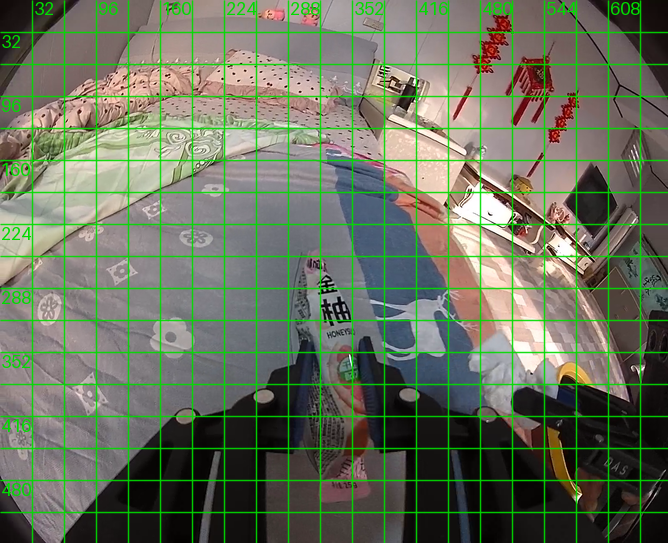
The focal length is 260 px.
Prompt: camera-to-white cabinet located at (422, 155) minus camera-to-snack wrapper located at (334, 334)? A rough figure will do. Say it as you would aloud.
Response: Nine hundred twelve millimetres

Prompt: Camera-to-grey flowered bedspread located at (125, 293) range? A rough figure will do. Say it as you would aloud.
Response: Two hundred nineteen millimetres

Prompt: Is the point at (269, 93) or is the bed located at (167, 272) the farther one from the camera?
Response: The point at (269, 93)

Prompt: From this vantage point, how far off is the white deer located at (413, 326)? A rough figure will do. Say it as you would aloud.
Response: Two hundred ninety-seven millimetres

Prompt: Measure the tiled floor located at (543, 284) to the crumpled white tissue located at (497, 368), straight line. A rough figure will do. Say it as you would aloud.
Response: Two thousand six hundred six millimetres

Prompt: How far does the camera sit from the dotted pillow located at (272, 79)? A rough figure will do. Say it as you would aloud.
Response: One thousand thirty-eight millimetres

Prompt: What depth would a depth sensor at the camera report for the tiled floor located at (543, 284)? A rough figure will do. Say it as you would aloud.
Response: One thousand eight hundred eighty-five millimetres

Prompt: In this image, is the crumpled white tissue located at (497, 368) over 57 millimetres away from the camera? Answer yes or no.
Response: Yes

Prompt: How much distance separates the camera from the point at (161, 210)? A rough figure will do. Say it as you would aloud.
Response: Three hundred seventeen millimetres

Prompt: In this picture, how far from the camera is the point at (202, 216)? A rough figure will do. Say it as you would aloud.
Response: Three hundred thirty-three millimetres

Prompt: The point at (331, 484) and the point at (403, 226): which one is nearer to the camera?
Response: The point at (331, 484)

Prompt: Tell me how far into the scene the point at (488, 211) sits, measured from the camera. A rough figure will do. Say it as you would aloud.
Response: One thousand eight hundred nineteen millimetres

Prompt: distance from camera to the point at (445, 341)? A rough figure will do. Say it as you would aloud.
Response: Two hundred ninety-two millimetres

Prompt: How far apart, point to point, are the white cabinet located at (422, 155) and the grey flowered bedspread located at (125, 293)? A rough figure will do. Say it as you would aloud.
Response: One thousand two hundred six millimetres

